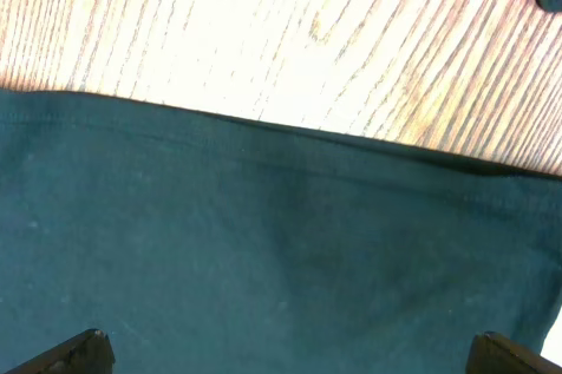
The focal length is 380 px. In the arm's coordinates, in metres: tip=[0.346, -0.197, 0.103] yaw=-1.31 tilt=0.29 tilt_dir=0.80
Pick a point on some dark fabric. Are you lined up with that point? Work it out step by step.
Dark fabric: pixel (291, 261)
Where the gripper would land: (322, 241)
Error right in the picture ≈ -0.017 m
Error up in the picture ≈ -0.012 m
Picture right, in the arm's axes = (cos(yaw), sin(yaw)) = (cos(-1.31), sin(-1.31)) = (0.258, -0.966)
Picture up, in the arm's axes = (-sin(yaw), cos(yaw)) = (0.966, 0.258)
Move = error right * picture right + error up * picture up = -0.017 * (0.258, -0.966) + (-0.012) * (0.966, 0.258) = (-0.016, 0.013) m
Goal = tip + move = (0.346, -0.197) + (-0.016, 0.013) = (0.330, -0.184) m
Length of the move = sqrt((-0.016)^2 + 0.013^2) = 0.021 m
Lined up (within 0.02 m)? 0.021 >= 0.02, so no
